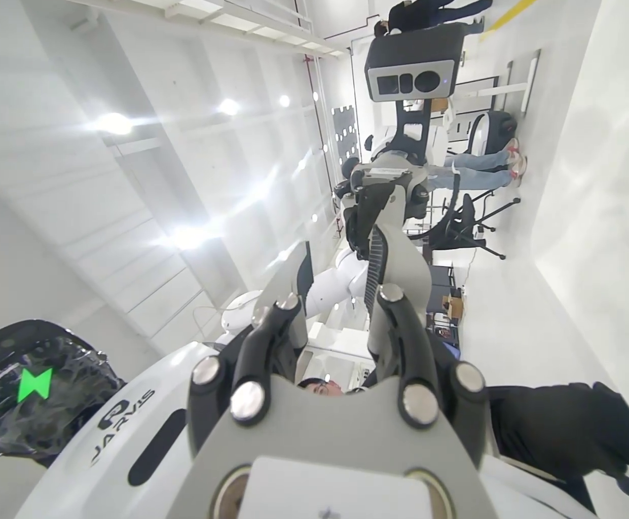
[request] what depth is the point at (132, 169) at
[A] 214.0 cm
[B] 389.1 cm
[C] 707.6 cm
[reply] B
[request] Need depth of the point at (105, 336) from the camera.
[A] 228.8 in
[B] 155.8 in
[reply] B
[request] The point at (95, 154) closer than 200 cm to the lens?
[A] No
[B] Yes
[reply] A
